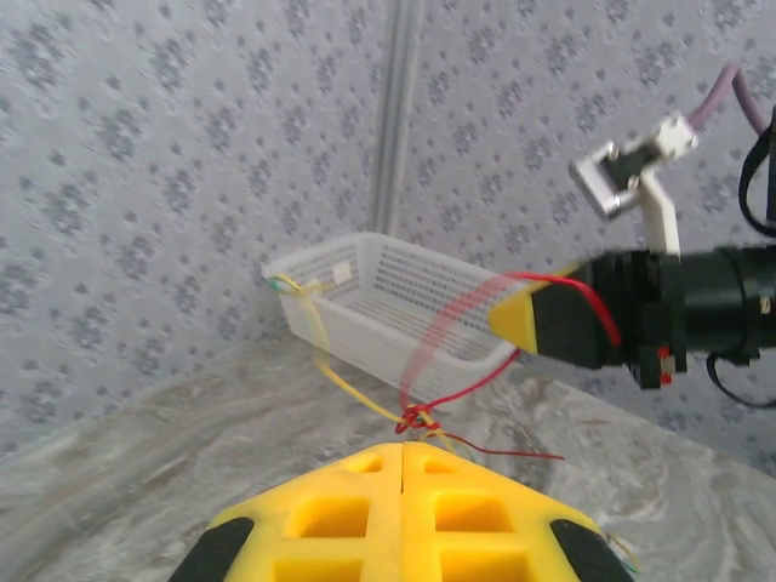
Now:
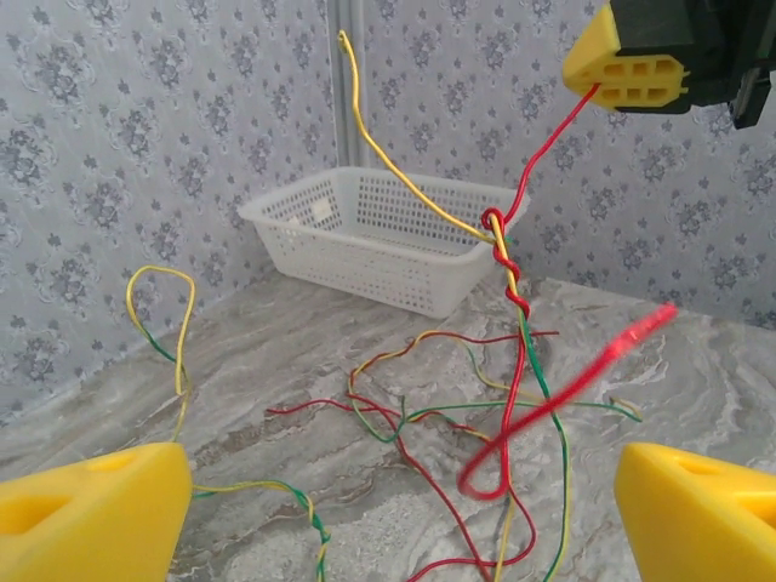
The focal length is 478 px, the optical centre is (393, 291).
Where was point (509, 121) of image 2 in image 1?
[539, 221]
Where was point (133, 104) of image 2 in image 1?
[182, 165]
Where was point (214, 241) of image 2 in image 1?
[233, 296]
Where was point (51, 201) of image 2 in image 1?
[86, 252]
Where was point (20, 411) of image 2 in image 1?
[13, 452]
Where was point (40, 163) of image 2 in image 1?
[84, 215]
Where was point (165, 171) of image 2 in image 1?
[199, 228]
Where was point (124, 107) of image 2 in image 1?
[173, 167]
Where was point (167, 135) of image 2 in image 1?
[209, 194]
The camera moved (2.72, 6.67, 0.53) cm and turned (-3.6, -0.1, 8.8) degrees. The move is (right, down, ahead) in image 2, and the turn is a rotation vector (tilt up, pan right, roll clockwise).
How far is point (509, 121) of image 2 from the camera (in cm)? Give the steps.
Same point in image 1: (539, 221)
Lens distortion: small
Without the rotation = (539, 221) rotated by (3.6, 0.1, -8.8) degrees = (527, 168)
Disparity in y = 168 − 121 = 47 px
Pixels from centre = 168 − 291 = -123 px
Depth = (focal length × move down − pixels from centre × move ahead) ÷ disparity = (478 × 6.67 − (-123) × 0.53) ÷ 47 = (3188.26 − (-65.19)) ÷ 47 = 3253.45 ÷ 47 = 69.2 cm
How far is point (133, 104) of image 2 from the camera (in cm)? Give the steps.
Same point in image 1: (182, 165)
Lens distortion: small
Without the rotation = (182, 165) rotated by (3.6, 0.1, -8.8) degrees = (160, 167)
Disparity in y = 167 − 104 = 63 px
Pixels from centre = 167 − 291 = -124 px
Depth = (focal length × move down − pixels from centre × move ahead) ÷ disparity = (478 × 6.67 − (-124) × 0.53) ÷ 63 = (3188.26 − (-65.72)) ÷ 63 = 3253.98 ÷ 63 = 51.7 cm
